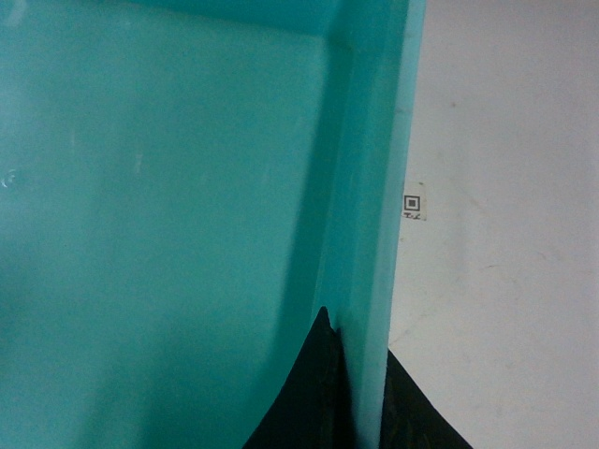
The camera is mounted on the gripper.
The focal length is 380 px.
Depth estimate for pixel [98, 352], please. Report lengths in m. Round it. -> approx. 0.16 m
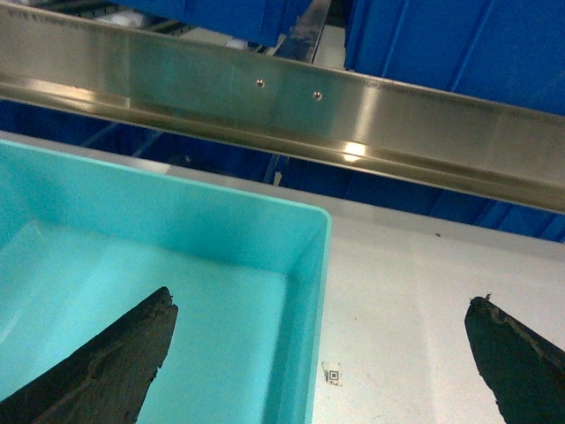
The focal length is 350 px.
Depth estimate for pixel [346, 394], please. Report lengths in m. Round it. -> approx. 0.30 m
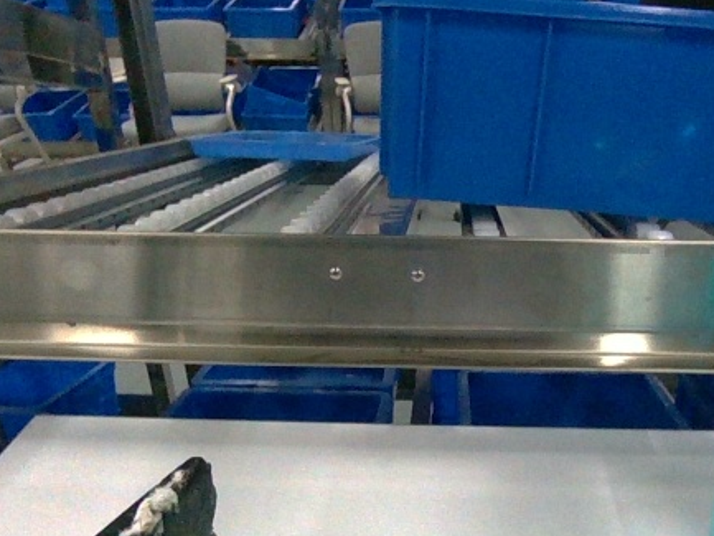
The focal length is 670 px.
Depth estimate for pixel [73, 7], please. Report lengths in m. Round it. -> approx. 1.22 m
